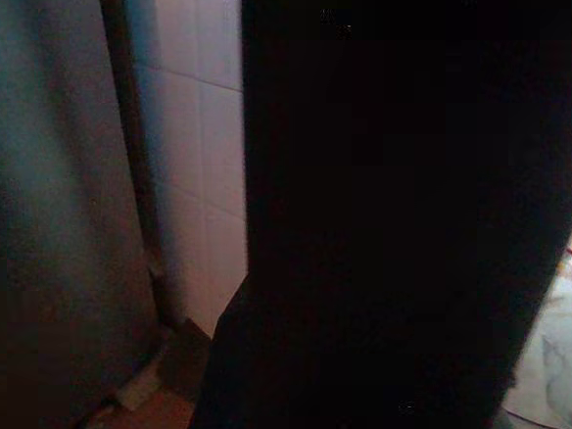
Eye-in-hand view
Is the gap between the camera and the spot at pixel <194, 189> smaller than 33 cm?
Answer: no
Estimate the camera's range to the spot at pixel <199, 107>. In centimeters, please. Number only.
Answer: 65
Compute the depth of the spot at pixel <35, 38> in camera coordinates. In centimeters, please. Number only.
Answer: 51
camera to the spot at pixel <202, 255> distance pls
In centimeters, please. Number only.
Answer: 83
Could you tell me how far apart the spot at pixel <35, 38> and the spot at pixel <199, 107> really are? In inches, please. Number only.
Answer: 9
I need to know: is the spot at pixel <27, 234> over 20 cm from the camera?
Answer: yes
